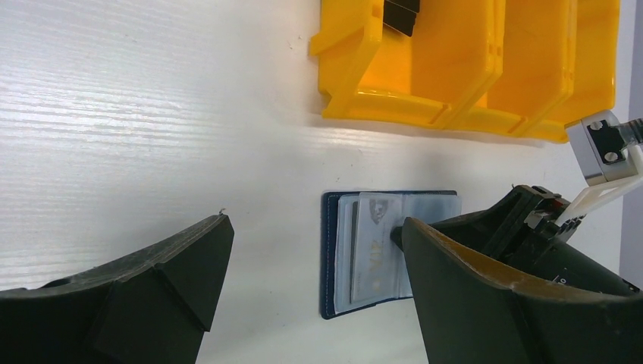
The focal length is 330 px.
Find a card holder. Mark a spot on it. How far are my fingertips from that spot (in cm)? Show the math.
Where the fingertips would meet: at (315, 222), depth ≈ 14.9 cm
Card holder: at (365, 276), depth ≈ 28.6 cm
Ahead = object depth - fingertip depth = 28.6 - 14.9 = 13.7 cm
Right of the fingertips ≈ 3.9 cm
Down from the fingertips ≈ 6.2 cm
Distance = sqrt(ahead^2 + right^2 + down^2) = sqrt(13.7^2 + 3.9^2 + 6.2^2) = 15.5 cm
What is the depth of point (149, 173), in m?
0.200
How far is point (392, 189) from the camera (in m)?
0.306
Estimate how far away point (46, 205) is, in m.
0.175
